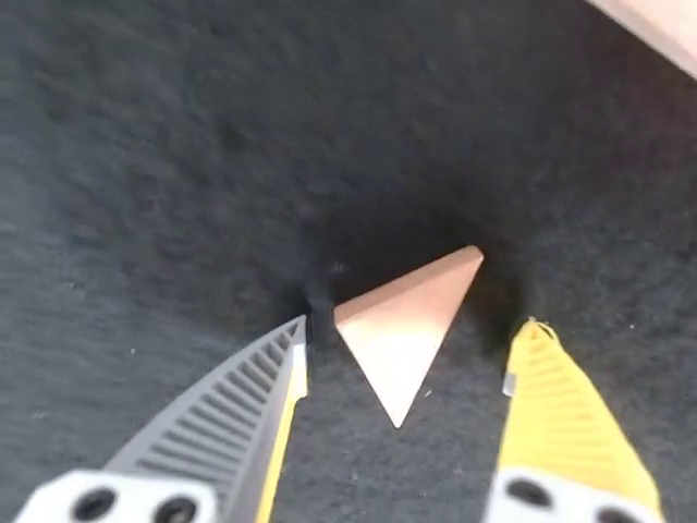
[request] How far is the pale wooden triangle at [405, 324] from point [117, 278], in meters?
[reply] 0.063 m
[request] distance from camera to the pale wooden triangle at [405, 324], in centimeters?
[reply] 11.3 cm
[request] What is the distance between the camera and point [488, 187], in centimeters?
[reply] 10.0 cm
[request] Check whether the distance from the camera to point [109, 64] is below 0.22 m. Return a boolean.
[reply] true
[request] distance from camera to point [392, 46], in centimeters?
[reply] 8.8 cm
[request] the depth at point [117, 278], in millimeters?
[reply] 104 mm
